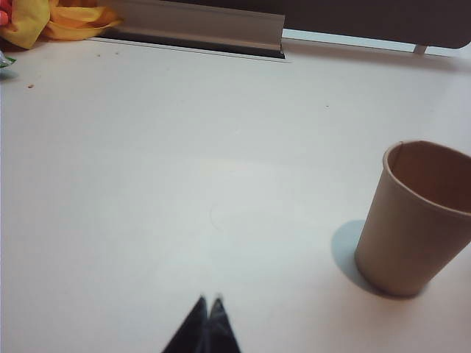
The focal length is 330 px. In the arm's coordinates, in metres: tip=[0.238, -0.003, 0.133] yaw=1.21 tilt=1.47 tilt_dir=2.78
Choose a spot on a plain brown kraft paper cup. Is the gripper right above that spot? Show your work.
Plain brown kraft paper cup: pixel (416, 219)
Spot straight below the gripper: below the picture
Error right in the picture ≈ 0.111 m
Error up in the picture ≈ 0.090 m
Picture right, in the arm's axes = (cos(yaw), sin(yaw)) = (cos(1.21), sin(1.21)) = (0.353, 0.936)
Picture up, in the arm's axes = (-sin(yaw), cos(yaw)) = (-0.936, 0.353)
Move = error right × picture right + error up × picture up = 0.111 × (0.353, 0.936) + 0.090 × (-0.936, 0.353) = (-0.045, 0.136) m
New position = tip + move = (0.238, -0.003) + (-0.045, 0.136) = (0.193, 0.133) m
Length of the move = √((-0.045)² + 0.136²) = 0.143 m
Lined up (within 0.02 m)? 0.143 ≥ 0.02, so no
